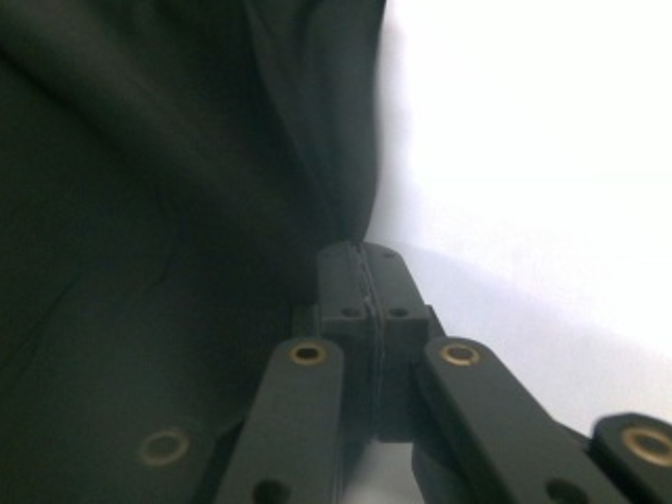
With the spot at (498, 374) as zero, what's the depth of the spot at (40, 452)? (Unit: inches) 2.1 inches
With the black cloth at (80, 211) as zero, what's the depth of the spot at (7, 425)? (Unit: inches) -1.4 inches
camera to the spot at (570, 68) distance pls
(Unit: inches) 6.5 inches
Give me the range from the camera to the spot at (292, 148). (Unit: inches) 6.1 inches
